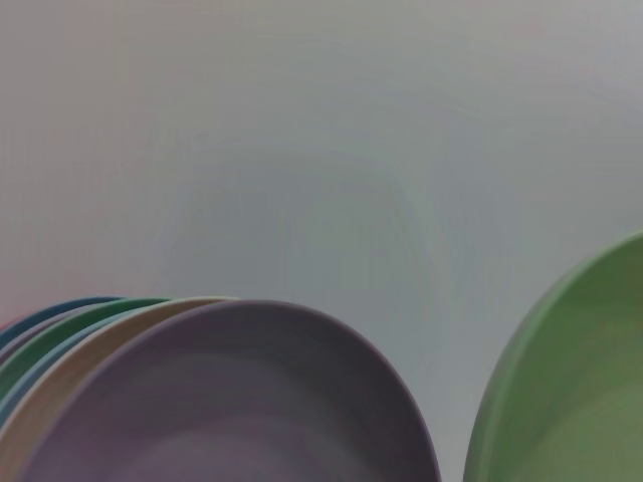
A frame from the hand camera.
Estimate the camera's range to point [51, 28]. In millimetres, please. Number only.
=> 438
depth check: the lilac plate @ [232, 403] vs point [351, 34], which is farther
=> point [351, 34]
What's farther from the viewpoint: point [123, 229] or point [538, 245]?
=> point [538, 245]
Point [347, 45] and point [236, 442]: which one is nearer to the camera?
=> point [236, 442]
